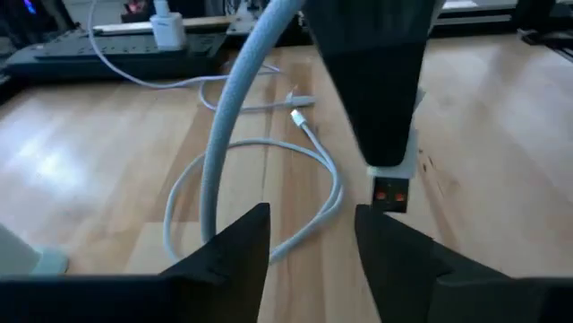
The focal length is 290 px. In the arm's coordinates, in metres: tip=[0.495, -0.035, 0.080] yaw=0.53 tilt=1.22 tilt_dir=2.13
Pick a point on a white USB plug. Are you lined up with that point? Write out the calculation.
White USB plug: pixel (391, 190)
Going straight down, the gripper lands at: (319, 311)
Gap right in the picture ≈ 0.025 m
Gap up in the picture ≈ -0.004 m
Picture right, in the arm's axes = (cos(yaw), sin(yaw)) = (cos(0.53), sin(0.53)) = (0.863, 0.506)
Picture up, in the arm's axes = (-sin(yaw), cos(yaw)) = (-0.506, 0.863)
Move = gap right × picture right + gap up × picture up = 0.025 × (0.863, 0.506) + (-0.004) × (-0.506, 0.863) = (0.024, 0.009) m
Goal = tip + move = (0.495, -0.035) + (0.024, 0.009) = (0.519, -0.026) m
Distance to move = √(0.024² + 0.009²) = 0.026 m
Lined up (within 0.02 m)? 0.026 ≥ 0.02, so no
